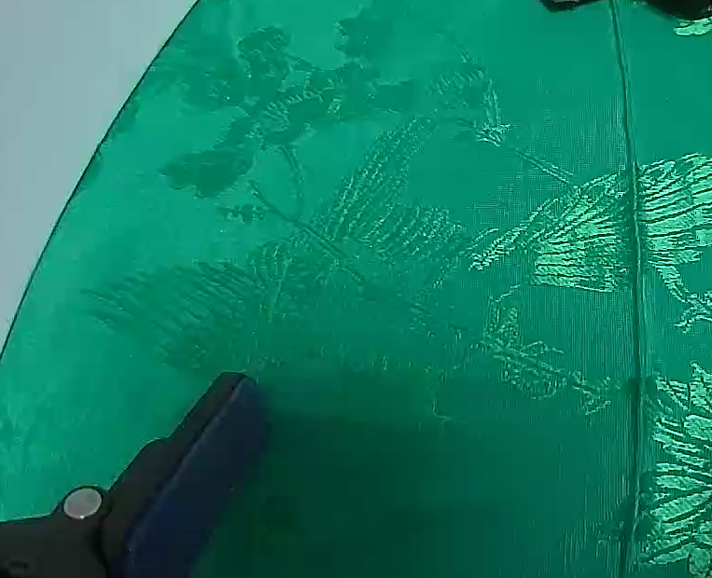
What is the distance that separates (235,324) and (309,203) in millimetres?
39

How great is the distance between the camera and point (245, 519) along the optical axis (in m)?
0.112

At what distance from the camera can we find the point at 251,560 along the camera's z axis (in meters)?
0.107

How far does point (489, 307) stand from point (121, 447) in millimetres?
93

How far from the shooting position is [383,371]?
4.85 inches

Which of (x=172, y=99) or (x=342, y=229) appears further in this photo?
(x=172, y=99)

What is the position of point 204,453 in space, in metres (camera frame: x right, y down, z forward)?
(-0.028, 0.029, 0.097)

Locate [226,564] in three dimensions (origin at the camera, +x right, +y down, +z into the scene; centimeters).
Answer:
(-3.0, 5.6, 10.8)

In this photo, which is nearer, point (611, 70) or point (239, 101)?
point (611, 70)

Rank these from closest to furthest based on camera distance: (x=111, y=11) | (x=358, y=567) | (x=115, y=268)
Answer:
(x=358, y=567) < (x=115, y=268) < (x=111, y=11)

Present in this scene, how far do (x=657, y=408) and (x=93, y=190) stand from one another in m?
0.176

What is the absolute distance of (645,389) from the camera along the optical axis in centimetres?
10.6

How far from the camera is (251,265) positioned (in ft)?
0.481

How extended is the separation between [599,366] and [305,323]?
6.6 cm

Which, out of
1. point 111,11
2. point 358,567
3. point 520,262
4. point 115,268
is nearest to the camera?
point 358,567

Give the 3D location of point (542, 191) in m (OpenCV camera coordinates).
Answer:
(0.047, -0.025, 0.139)

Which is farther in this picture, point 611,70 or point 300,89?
point 300,89

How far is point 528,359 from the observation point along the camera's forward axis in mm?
116

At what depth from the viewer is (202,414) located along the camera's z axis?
10.3cm

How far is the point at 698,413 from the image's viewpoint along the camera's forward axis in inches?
3.94

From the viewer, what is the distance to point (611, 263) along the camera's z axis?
12.3 centimetres

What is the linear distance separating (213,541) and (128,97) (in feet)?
0.532

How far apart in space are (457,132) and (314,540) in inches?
4.44
